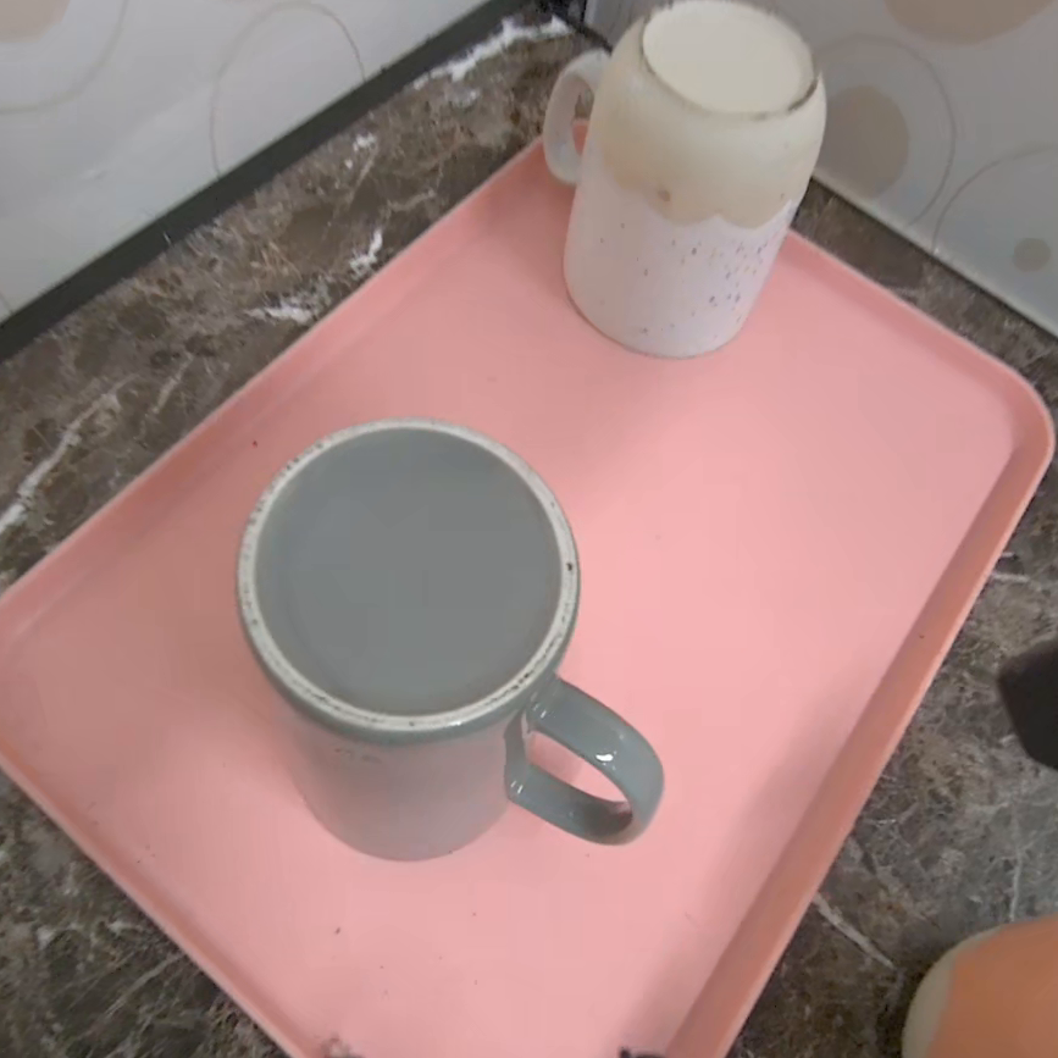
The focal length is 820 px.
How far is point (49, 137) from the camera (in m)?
0.34
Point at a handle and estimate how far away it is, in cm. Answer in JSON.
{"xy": [559, 142], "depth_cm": 38.4}
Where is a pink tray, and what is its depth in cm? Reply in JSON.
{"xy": [795, 488], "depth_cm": 34.1}
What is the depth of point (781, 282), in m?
0.39
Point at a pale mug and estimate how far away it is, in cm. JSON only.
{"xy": [690, 167], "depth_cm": 29.0}
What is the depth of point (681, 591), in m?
0.32
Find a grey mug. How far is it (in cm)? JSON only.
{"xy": [404, 554], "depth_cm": 18.5}
